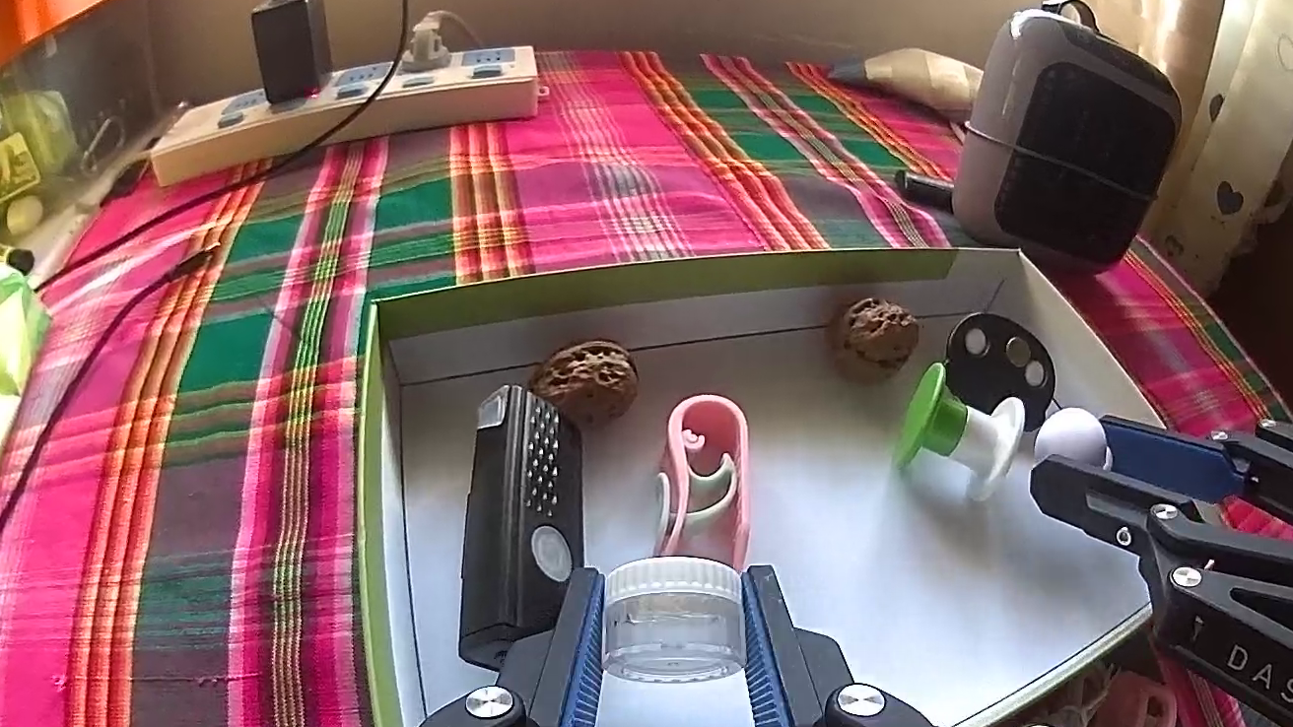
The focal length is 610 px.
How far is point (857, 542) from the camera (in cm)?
16.1
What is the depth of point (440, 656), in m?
0.13
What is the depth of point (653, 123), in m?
0.32
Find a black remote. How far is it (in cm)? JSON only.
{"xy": [524, 496], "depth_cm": 13.0}
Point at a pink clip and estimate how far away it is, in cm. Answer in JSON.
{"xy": [700, 483], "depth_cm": 15.1}
